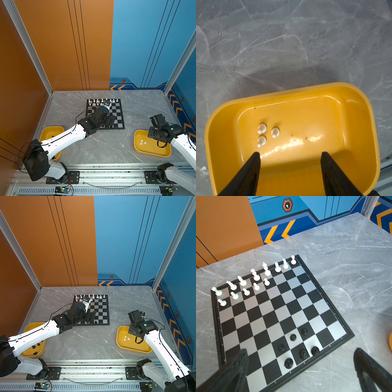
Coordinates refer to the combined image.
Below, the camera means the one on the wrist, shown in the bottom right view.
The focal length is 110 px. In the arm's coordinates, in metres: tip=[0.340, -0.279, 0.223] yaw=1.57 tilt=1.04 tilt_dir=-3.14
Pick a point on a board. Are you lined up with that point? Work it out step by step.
Board: pixel (267, 314)
Spot straight below the gripper: (300, 363)
Error right in the image: about -0.094 m
Error up in the image: about 0.110 m
Image right, in the arm's axes = (cos(yaw), sin(yaw)) = (cos(1.57), sin(1.57)) = (0.001, 1.000)
Image up, in the arm's axes = (-sin(yaw), cos(yaw)) = (-1.000, 0.001)
Move = error right * image right + error up * image up = -0.094 * (0.001, 1.000) + 0.110 * (-1.000, 0.001) = (-0.110, -0.094) m
Target = tip + move = (0.340, -0.279) + (-0.110, -0.094) = (0.230, -0.373) m
Length of the move = sqrt((-0.110)^2 + (-0.094)^2) = 0.145 m
Lined up (within 0.02 m)? 0.145 >= 0.02, so no
